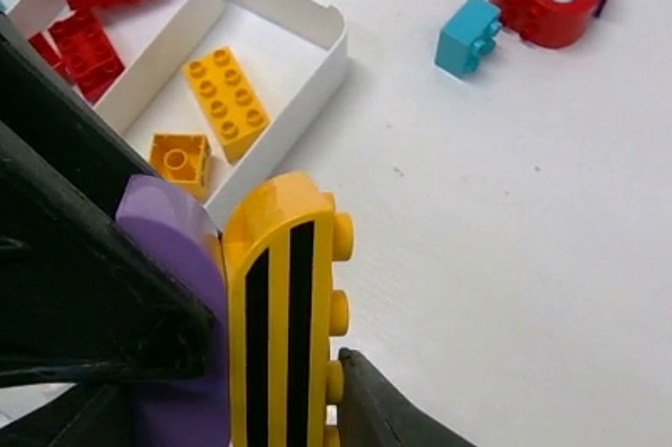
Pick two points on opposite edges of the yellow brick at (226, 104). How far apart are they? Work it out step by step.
True size: about 3.0 cm
Opposite edges: (206, 115), (253, 92)
Apparent size = sqrt((253 - 206)^2 + (115 - 92)^2) = 52 px
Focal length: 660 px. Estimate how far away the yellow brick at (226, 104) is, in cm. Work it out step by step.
Depth = focal length * true size / apparent size = 660 * 3.0 / 52 = 38.1 cm
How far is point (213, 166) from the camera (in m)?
0.394
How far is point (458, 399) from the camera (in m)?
0.336
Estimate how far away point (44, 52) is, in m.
0.408
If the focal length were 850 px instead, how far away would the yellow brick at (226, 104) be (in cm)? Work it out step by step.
Depth = focal length * true size / apparent size = 850 * 3.0 / 52 = 49.0 cm
